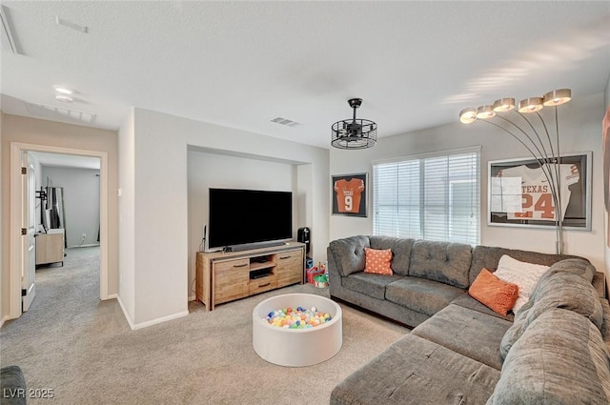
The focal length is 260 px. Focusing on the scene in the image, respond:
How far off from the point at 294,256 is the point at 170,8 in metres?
3.48

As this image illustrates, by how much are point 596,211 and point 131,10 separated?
403cm

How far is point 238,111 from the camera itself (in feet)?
9.78

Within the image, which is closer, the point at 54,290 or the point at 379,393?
the point at 379,393

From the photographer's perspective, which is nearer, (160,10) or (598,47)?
(160,10)

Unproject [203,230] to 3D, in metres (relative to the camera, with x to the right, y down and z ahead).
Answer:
(-1.50, 0.41, 3.85)

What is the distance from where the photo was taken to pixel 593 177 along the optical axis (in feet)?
8.15

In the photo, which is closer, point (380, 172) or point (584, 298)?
point (584, 298)

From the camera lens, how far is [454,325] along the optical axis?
2.01m

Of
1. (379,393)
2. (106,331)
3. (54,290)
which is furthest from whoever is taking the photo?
(54,290)

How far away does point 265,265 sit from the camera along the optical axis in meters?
3.90

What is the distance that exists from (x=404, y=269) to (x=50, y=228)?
869 centimetres

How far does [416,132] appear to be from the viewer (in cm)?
381

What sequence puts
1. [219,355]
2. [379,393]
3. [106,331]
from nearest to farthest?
[379,393], [219,355], [106,331]

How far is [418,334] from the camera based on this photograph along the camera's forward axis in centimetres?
189

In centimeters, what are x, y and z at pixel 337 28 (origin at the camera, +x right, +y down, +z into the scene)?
(20, -103, 154)

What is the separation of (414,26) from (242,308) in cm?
336

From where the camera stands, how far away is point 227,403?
1.80 m

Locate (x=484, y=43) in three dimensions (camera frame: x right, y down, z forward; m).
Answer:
(1.17, -1.03, 1.69)

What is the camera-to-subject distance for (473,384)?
137 cm

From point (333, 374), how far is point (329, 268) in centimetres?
155

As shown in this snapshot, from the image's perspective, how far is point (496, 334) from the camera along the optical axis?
189cm

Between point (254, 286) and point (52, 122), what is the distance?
337 cm
